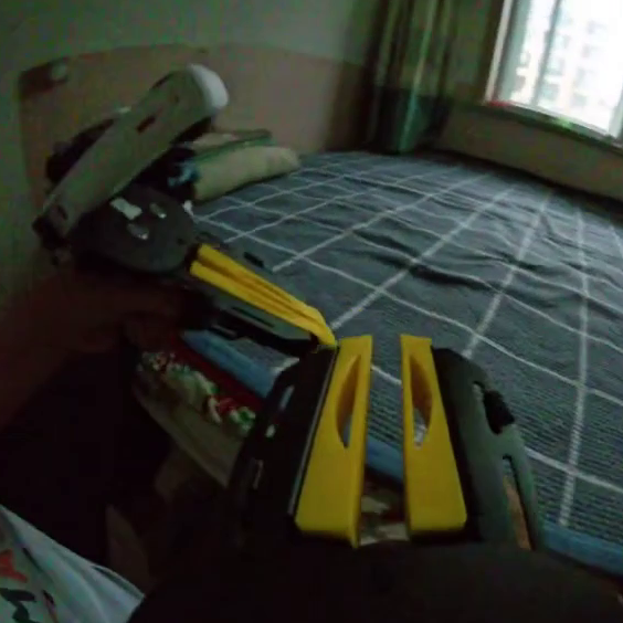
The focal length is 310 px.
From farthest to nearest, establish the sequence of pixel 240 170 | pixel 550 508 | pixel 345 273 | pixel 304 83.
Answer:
pixel 304 83 > pixel 240 170 > pixel 345 273 > pixel 550 508

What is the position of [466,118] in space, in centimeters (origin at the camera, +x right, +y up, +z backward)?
(112.2, 159.0, -201.5)

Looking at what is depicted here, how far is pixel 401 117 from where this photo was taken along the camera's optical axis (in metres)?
2.091

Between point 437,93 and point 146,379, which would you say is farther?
point 437,93

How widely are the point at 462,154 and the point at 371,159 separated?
90.1 centimetres

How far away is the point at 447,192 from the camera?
1372mm

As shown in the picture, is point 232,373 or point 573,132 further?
point 573,132

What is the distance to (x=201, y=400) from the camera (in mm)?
465

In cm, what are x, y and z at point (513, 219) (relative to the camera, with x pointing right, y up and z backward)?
(85.6, 43.5, -113.5)

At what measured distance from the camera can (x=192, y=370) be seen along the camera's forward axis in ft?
1.634

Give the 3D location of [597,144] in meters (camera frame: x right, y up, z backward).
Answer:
(1.932, 1.327, -1.418)

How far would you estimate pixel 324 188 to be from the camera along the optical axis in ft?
4.391

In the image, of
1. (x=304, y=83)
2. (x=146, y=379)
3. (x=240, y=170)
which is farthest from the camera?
(x=304, y=83)

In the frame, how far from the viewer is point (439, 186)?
147.1 cm

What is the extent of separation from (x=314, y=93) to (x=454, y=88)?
1.105 meters

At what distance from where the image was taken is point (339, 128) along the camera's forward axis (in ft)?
7.589

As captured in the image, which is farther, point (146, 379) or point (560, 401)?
point (146, 379)

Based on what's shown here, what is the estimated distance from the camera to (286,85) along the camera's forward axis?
184.8 cm

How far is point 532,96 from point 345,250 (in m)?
2.500

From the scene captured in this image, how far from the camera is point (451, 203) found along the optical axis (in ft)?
4.024

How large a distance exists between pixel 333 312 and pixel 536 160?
2.295 meters

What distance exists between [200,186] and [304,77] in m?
1.401

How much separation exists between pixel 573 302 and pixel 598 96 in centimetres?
237.3
